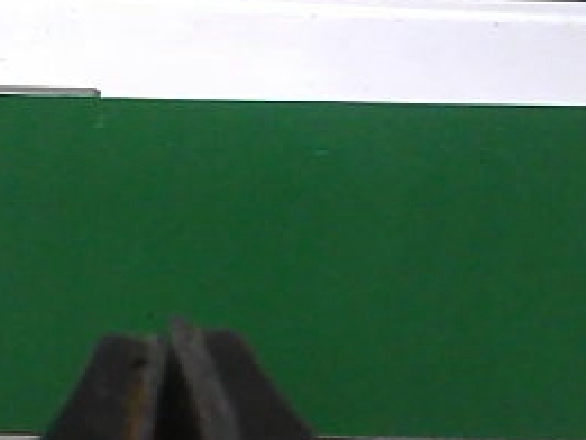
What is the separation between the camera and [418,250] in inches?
14.58

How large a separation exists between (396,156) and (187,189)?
0.256 feet

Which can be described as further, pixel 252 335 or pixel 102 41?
pixel 102 41

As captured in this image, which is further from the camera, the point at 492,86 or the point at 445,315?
the point at 492,86

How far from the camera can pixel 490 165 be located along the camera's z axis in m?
0.41

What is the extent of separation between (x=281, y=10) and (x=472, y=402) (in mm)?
308

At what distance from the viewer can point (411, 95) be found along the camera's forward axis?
0.54 metres

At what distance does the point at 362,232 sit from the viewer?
14.70 inches

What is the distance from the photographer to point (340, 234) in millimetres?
371

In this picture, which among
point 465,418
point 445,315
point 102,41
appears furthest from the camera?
point 102,41

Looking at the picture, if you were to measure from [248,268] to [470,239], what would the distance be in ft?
0.25

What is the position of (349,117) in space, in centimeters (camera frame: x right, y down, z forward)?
(2.1, -3.8, 41.5)

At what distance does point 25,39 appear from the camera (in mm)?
539

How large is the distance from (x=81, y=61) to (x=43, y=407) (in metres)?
0.26

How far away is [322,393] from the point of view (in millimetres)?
324

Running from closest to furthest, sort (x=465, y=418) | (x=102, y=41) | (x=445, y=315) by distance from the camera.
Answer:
(x=465, y=418)
(x=445, y=315)
(x=102, y=41)

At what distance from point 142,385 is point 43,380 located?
8.79 inches

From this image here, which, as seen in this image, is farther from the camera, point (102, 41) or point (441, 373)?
point (102, 41)

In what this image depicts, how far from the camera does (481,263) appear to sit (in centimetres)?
37.0

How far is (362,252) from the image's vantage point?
0.37 metres

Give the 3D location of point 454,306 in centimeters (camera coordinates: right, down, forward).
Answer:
(5.0, 2.7, 35.4)

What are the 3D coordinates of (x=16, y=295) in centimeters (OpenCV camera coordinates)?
(-8.5, 2.4, 33.5)

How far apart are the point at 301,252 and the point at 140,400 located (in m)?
0.27
